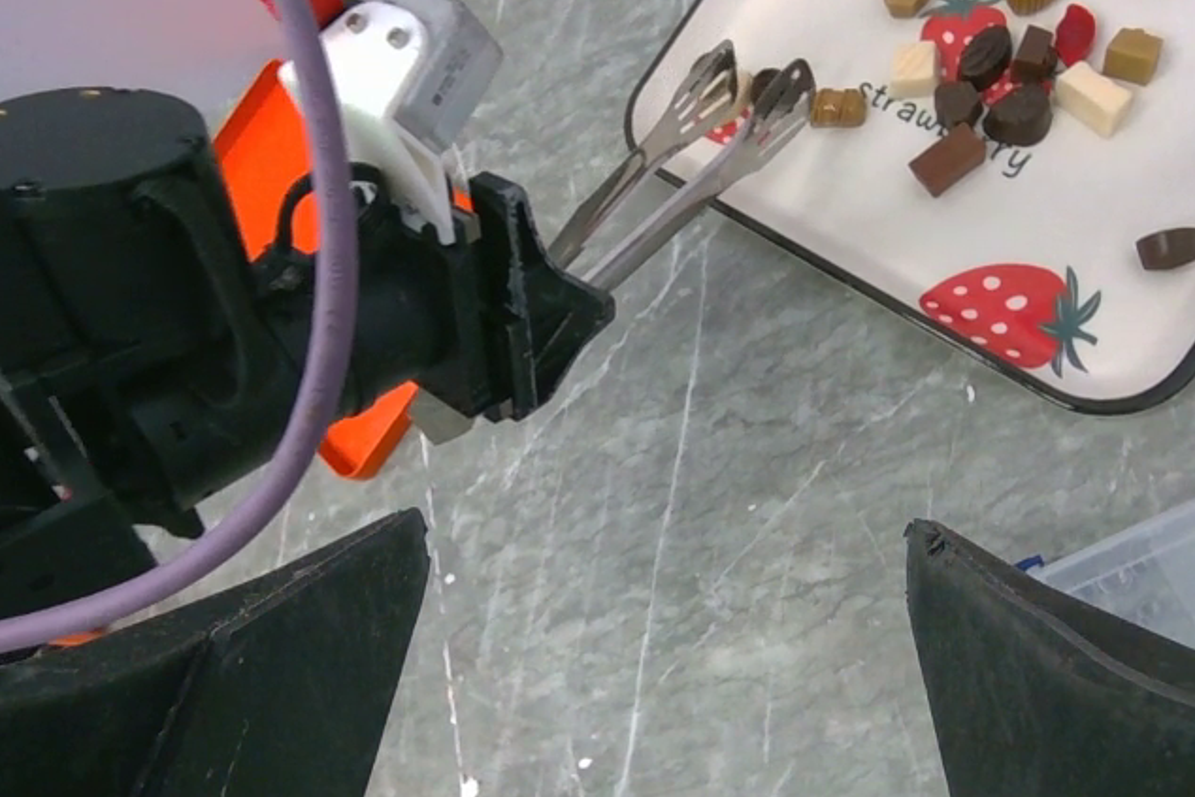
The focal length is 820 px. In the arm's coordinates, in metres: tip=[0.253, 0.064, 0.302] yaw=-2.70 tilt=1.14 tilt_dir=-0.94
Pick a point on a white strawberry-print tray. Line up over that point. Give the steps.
White strawberry-print tray: at (1005, 264)
Where the gripper would land: (907, 589)
Offset right in the picture ≈ 0.061 m
Offset up in the picture ≈ 0.164 m
Picture right, in the arm's axes = (cos(yaw), sin(yaw)) = (cos(-2.70), sin(-2.70)) = (-0.904, -0.427)
Picture up, in the arm's axes = (-sin(yaw), cos(yaw)) = (0.427, -0.904)
Move = offset right * picture right + offset up * picture up = 0.061 * (-0.904, -0.427) + 0.164 * (0.427, -0.904) = (0.015, -0.174) m
Goal = tip + move = (0.253, 0.064) + (0.015, -0.174) = (0.268, -0.110) m
Distance to move = sqrt(0.015^2 + (-0.174)^2) = 0.175 m
Already lined up (within 0.02 m)? 0.175 >= 0.02, so no
